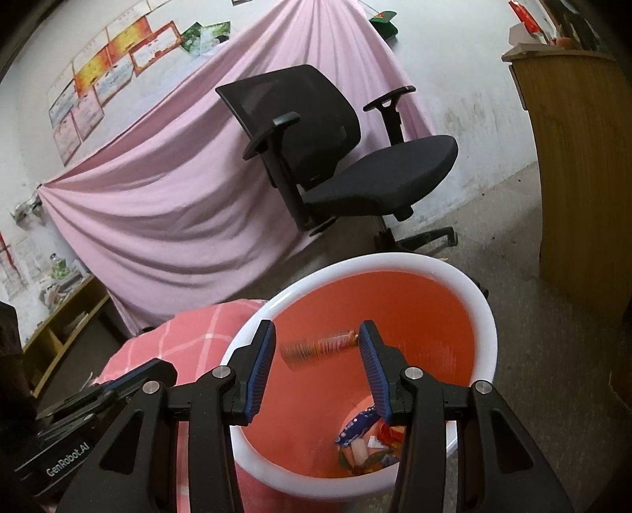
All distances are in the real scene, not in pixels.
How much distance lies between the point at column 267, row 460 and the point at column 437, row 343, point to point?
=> 0.214 metres
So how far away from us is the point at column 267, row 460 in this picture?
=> 0.138 metres
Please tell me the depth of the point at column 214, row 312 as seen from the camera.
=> 0.350 metres
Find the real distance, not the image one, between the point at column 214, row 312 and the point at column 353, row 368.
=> 0.242 metres
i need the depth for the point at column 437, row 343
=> 0.241 metres
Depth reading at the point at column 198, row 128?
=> 0.813 metres
